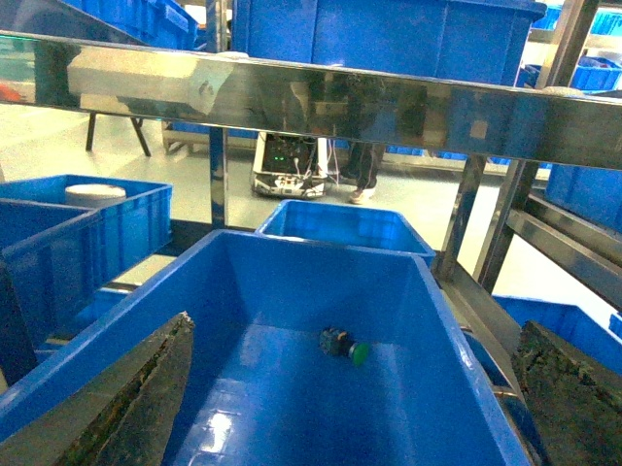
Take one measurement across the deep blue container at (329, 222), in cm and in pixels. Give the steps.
Physical span ≈ 35.0 cm
Edges: (272, 212), (424, 240)
Span in pixels = √((424 − 272)² + (240 − 212)²) = 155 px
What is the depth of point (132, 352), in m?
0.080
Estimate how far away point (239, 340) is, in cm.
64.9
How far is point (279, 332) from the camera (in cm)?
68.4
